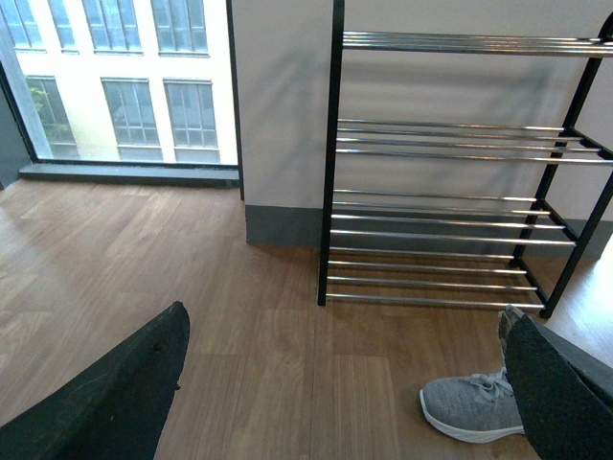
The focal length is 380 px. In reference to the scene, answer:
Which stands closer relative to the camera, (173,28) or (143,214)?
(143,214)

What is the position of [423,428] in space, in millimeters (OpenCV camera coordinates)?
(186, 305, 599)

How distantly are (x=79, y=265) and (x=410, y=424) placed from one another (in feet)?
2.746

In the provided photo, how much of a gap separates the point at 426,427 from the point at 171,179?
3.714 feet

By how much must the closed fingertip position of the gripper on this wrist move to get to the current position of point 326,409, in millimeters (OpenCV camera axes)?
(24, 263, 520)

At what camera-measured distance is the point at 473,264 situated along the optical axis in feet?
3.086

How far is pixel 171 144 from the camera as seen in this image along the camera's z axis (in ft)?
5.629

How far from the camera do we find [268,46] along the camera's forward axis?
0.722 m

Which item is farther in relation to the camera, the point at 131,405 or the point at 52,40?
the point at 52,40

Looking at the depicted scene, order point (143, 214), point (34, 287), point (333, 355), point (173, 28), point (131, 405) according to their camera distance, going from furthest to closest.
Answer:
point (173, 28) → point (143, 214) → point (34, 287) → point (333, 355) → point (131, 405)

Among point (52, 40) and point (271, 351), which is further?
point (52, 40)

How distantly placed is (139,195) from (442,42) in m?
1.062

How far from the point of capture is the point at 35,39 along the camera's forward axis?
4.931 feet

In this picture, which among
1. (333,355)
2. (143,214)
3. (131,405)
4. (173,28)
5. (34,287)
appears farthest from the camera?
(173,28)

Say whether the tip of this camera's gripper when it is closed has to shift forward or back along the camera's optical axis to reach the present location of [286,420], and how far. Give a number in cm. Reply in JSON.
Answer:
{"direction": "forward", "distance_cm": 50.6}

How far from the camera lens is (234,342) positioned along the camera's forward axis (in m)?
0.734

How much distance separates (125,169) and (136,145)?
0.327m

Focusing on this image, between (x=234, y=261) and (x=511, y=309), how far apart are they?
89.0cm

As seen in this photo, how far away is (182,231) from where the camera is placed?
42.58 inches

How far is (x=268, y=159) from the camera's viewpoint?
859mm

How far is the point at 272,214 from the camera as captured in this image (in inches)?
37.30

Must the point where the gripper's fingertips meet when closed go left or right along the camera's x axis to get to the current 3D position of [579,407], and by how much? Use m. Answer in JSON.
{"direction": "right", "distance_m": 0.043}

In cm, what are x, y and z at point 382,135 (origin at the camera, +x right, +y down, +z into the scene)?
(16.1, -20.9, 80.2)

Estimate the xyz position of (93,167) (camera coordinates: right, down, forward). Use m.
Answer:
(-0.818, -0.262, 1.461)

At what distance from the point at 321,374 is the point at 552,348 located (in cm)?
63.9

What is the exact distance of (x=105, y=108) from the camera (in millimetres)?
1638

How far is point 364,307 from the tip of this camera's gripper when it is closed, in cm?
73.8
